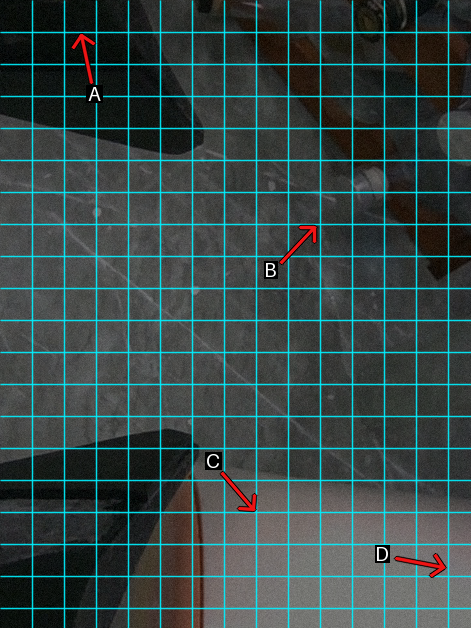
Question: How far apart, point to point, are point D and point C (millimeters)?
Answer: 69 millimeters

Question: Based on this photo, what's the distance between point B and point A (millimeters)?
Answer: 385 millimeters

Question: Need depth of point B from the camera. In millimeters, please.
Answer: 462 millimeters

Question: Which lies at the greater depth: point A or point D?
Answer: Point D

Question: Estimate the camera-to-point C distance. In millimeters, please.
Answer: 198 millimeters

